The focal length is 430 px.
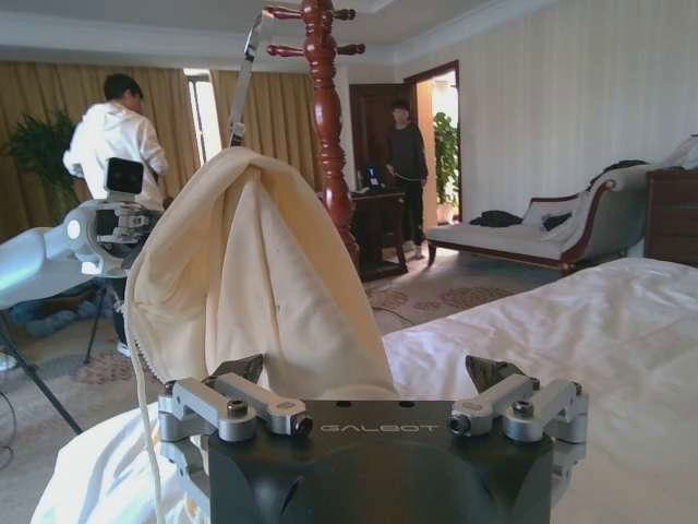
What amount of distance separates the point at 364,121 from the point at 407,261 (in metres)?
1.789

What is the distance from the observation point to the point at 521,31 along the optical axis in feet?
12.796

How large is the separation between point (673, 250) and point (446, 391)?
2739mm

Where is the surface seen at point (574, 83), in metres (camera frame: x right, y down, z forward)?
(1.942, -1.532, 3.570)

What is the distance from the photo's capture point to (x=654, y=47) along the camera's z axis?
3.032 m

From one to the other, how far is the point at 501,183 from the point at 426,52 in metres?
1.883

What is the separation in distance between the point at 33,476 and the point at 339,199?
1569 millimetres

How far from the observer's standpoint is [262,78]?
527.3 centimetres

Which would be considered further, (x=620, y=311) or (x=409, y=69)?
(x=409, y=69)

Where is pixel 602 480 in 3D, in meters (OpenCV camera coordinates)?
(0.344, 0.288, 0.563)

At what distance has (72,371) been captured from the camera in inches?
97.52

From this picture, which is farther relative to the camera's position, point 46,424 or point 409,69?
point 409,69

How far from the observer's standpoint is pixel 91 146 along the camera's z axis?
2.385m

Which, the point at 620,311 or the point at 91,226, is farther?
the point at 620,311

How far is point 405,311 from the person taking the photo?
314.0 centimetres

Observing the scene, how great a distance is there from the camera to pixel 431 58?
4964 mm

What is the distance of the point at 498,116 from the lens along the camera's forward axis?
168.63 inches
